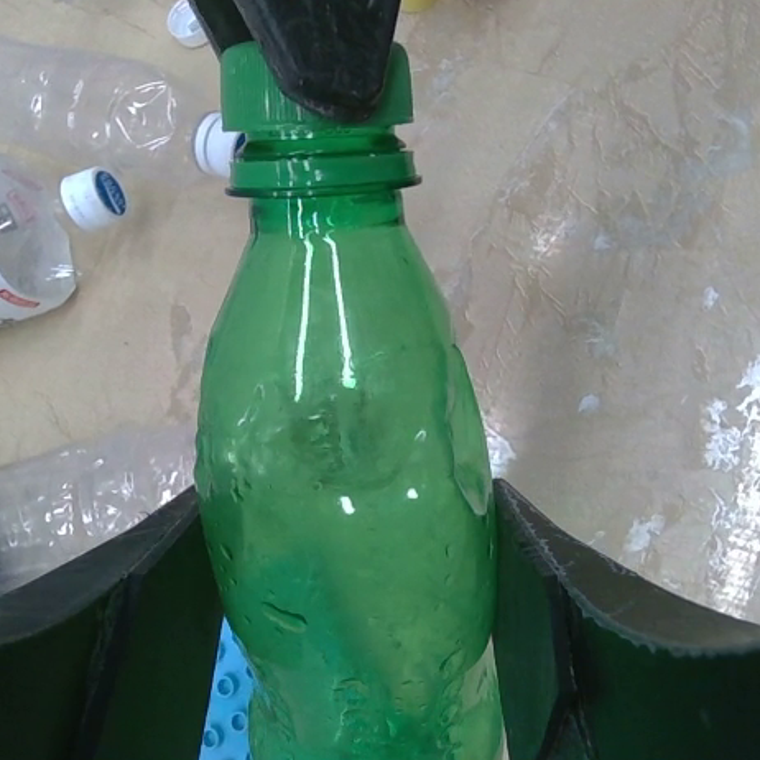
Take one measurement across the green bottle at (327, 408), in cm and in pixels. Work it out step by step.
Real size ≈ 4.7 cm
Opposite edges: (199, 413), (475, 403)
Size in pixels = √((475 - 199)² + (413 - 403)²) = 276 px
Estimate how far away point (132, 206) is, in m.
0.383
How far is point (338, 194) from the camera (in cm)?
9.5
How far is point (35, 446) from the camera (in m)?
0.367
